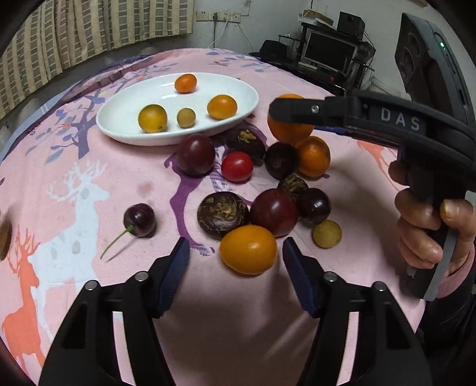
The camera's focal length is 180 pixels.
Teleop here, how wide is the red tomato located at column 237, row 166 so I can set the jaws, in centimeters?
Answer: I'd say 3.1 cm.
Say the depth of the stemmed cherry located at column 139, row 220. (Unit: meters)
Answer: Somewhere near 0.125 m.
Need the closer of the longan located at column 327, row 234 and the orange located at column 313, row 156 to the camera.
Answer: The longan is in front.
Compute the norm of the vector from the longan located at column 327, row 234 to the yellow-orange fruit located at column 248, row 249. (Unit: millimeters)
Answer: approx 71 mm
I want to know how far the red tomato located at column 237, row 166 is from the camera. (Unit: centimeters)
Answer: Depth: 16.8 cm.
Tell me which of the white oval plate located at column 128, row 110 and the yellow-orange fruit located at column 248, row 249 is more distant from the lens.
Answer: The white oval plate is deeper.
